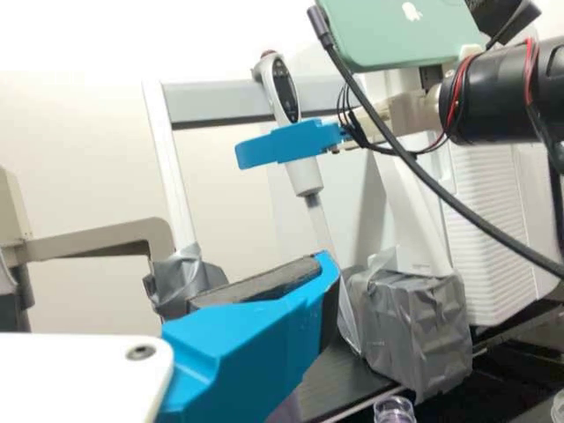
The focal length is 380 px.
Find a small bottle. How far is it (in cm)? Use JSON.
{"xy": [394, 409], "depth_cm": 35.6}
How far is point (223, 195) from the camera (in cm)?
73.8
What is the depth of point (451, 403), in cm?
65.9
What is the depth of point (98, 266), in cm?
64.9
